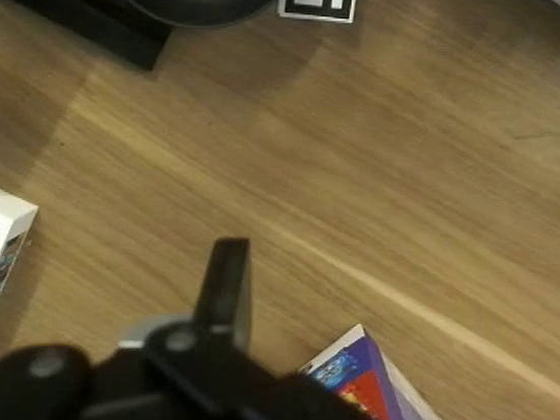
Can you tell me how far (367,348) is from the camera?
2.092ft

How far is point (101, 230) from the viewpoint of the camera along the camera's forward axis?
0.68 m

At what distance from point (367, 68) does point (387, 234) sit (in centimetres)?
14.9

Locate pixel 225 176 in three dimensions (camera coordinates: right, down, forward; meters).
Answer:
(-0.048, -0.030, 0.666)

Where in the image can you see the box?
(370, 397)

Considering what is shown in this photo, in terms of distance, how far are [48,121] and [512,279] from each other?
0.44 m

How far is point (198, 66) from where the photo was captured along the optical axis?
2.124 feet

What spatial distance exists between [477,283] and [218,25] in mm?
323

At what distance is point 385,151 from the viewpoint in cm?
65.3

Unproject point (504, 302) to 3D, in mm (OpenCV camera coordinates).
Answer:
(203, 83, 675)

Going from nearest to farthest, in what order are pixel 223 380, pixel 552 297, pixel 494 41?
pixel 223 380 < pixel 494 41 < pixel 552 297

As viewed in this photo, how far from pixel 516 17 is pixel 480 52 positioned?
42 mm

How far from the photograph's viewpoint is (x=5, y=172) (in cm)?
67.9

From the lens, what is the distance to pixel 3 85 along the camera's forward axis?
0.66m

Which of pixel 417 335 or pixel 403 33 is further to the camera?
pixel 417 335

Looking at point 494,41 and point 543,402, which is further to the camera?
point 543,402

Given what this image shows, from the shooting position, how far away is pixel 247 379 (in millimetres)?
103

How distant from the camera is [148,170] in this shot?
669 mm
